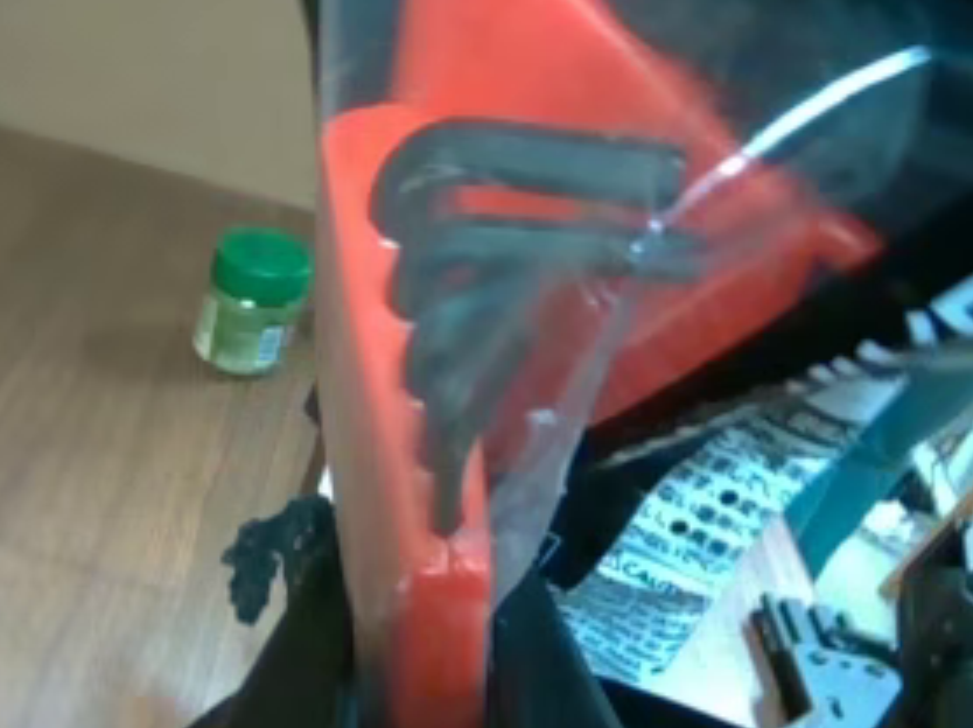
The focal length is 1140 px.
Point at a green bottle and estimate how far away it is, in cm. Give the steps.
Pixel: (260, 271)
Edge pixels: (235, 371), (271, 232)
Size in the image = √((271 - 235)² + (371 - 232)²) = 144 px
True size ≈ 9.6 cm
Depth = focal length × true size / size in the image = 1140 × 9.6 / 144 = 76.0 cm
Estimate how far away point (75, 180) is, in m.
0.933
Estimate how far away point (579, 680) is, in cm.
7.0
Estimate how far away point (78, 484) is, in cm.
62.7
